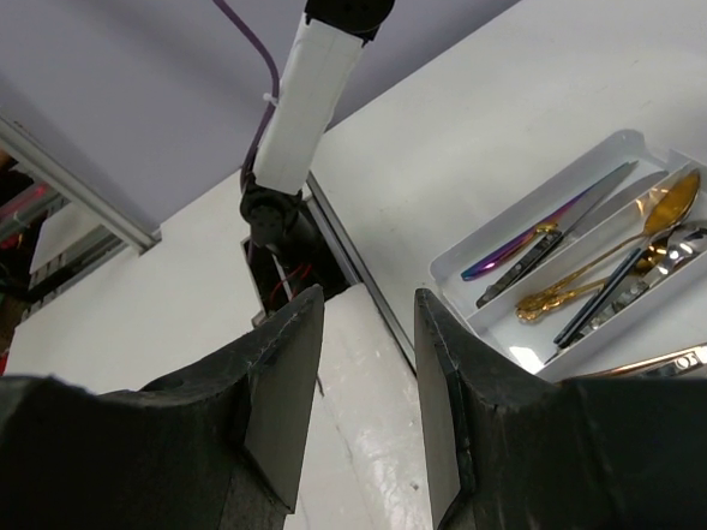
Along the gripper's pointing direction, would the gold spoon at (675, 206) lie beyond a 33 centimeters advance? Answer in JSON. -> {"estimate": false}
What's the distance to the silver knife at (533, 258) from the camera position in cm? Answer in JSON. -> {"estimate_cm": 46.8}
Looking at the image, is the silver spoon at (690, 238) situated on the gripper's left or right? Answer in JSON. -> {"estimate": "right"}
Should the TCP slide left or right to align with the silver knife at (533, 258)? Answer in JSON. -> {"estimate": "right"}
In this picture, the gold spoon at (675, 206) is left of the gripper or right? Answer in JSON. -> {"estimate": "right"}
